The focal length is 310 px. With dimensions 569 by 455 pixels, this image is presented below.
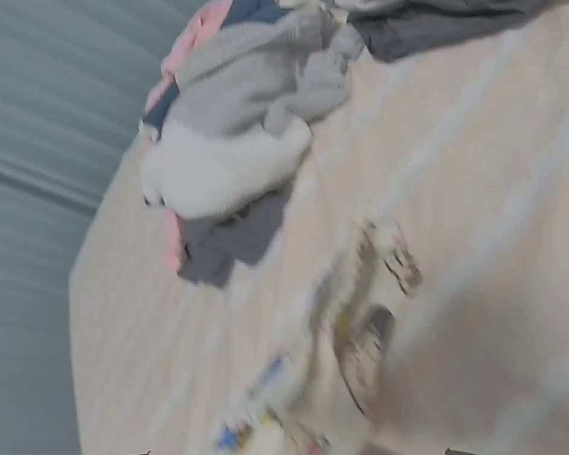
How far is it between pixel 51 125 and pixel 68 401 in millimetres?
1433

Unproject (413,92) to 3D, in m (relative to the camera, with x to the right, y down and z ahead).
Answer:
(0.102, -0.112, 0.241)

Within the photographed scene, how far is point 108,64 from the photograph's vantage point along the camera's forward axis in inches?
41.48

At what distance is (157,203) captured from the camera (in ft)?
1.10

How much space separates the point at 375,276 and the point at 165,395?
27.3 centimetres

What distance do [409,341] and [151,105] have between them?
1.403ft

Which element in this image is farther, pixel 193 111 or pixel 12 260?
pixel 12 260

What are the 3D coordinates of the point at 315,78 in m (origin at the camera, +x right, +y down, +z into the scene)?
(0.029, -0.145, 0.297)

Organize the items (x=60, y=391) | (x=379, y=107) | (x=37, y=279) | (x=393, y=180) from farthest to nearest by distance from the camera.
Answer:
1. (x=60, y=391)
2. (x=37, y=279)
3. (x=379, y=107)
4. (x=393, y=180)

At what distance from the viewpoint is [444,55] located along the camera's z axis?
235 millimetres

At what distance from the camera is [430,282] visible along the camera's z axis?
168mm

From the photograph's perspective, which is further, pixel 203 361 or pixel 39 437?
pixel 39 437

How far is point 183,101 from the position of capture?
0.30m

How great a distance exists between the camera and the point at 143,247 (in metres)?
0.52

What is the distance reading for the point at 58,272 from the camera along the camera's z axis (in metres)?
1.18

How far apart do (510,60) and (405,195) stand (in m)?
0.13

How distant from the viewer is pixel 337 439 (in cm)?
13.2

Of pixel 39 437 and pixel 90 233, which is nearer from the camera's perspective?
pixel 90 233

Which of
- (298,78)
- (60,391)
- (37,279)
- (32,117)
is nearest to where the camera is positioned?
(298,78)

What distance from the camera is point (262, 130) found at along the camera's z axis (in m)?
0.27

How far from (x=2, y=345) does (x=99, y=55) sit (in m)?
1.32

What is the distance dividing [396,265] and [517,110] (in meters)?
0.13

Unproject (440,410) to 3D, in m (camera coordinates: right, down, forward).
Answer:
(0.082, 0.091, 0.132)
